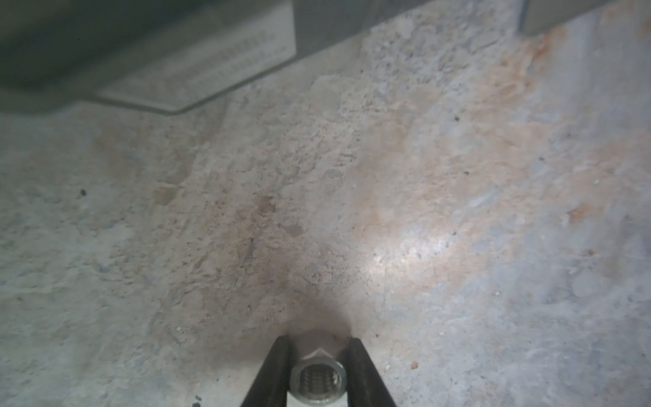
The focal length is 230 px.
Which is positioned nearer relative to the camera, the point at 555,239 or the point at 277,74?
the point at 277,74

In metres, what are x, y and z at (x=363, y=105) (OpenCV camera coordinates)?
(0.016, -0.034, 0.076)

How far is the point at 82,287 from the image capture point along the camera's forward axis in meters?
0.086

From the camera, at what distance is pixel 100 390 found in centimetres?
9.8

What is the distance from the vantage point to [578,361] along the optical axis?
0.360 feet

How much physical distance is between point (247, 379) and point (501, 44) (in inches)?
5.95

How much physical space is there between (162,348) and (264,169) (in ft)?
0.268

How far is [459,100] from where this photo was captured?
77mm

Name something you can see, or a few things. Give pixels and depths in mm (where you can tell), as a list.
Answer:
- silver cap nut [319,379]: 91 mm
- organizer box [105,43]

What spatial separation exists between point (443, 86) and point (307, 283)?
81 millimetres

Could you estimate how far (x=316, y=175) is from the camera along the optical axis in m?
0.081

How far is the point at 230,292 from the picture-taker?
0.090 m

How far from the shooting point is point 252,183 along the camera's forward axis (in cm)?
8.0

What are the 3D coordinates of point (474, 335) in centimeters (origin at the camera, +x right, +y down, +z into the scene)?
(7.2, 5.0, 10.2)

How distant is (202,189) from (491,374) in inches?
5.88

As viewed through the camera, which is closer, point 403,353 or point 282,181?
point 282,181

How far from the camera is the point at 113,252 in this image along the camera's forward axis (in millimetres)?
83
